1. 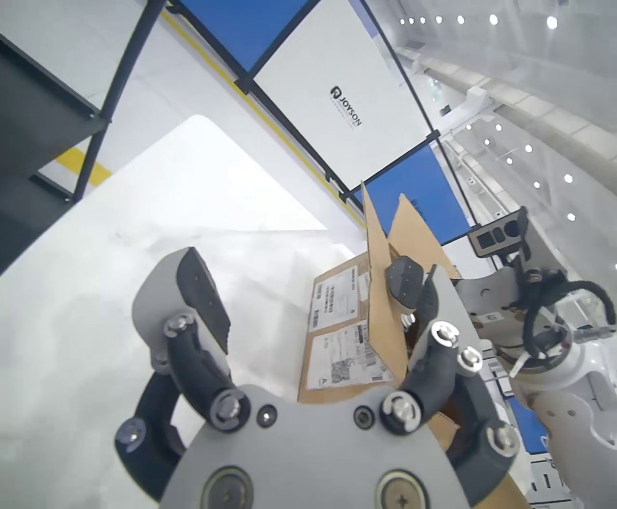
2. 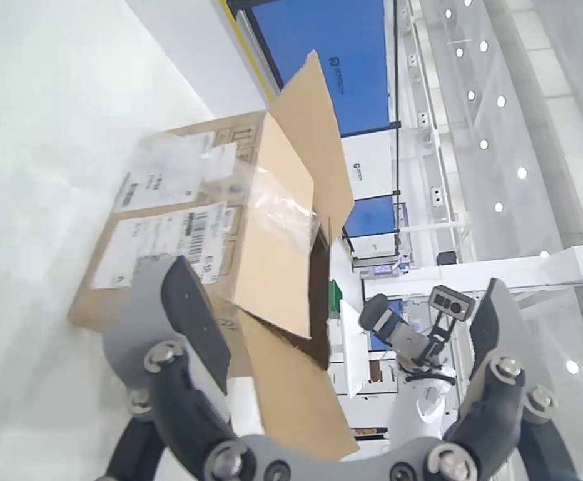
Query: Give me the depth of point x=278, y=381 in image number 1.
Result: 29.7 cm.
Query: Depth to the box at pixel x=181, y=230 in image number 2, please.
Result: Close to 28.8 cm.
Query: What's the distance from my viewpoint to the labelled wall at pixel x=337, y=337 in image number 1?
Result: The labelled wall at pixel x=337, y=337 in image number 1 sits about 31.6 cm away.
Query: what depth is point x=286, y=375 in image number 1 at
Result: I'd say 30.9 cm.
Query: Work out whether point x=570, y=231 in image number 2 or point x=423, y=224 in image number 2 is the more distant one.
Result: Farther: point x=423, y=224 in image number 2
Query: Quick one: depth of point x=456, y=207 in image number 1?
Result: Around 279.0 cm.
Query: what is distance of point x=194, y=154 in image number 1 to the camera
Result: That's 35.2 cm.
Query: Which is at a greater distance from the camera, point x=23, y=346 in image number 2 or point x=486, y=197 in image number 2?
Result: The more distant is point x=486, y=197 in image number 2.
